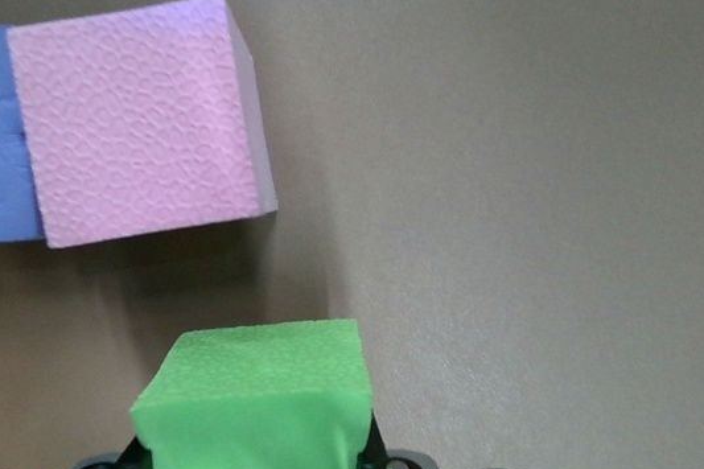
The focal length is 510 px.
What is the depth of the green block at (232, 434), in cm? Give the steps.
Physical size ≈ 5.5 cm
Edge pixels: (138, 434), (367, 434)
Apparent size = 367 - 138 = 229 px
Distance from the camera = focal length × physical size / apparent size = 510 × 5.5 / 229 = 12.2 cm
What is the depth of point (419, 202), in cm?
19.9
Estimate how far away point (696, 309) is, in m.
0.202
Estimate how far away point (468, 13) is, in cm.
19.3
